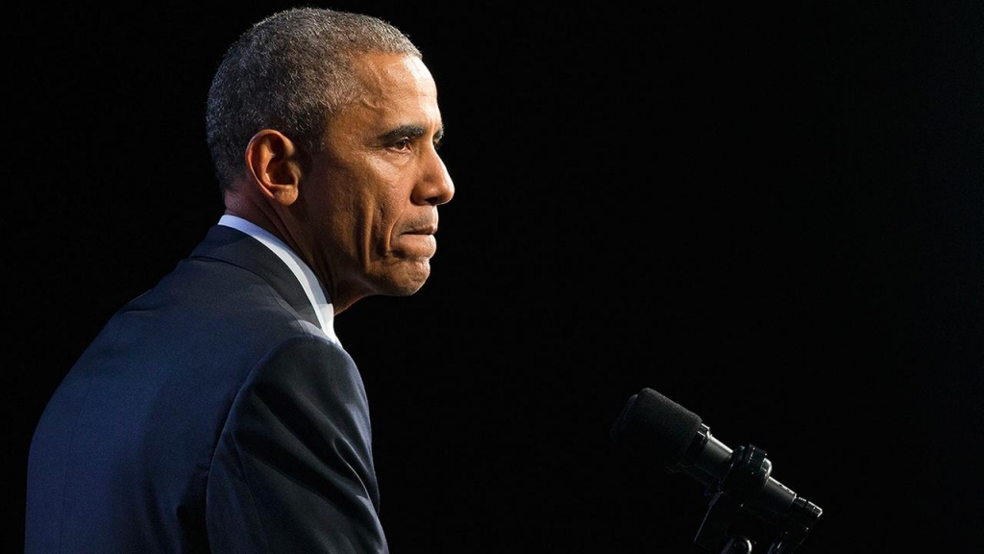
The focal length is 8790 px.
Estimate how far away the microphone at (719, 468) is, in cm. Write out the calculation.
Edge pixels: (635, 393), (795, 553)
True size across the view ≈ 17.7 cm
Size in the image = √((795 − 635)² + (553 − 393)²) = 226 px
Depth = focal length × true size / size in the image = 8790 × 17.7 / 226 = 688.4 cm
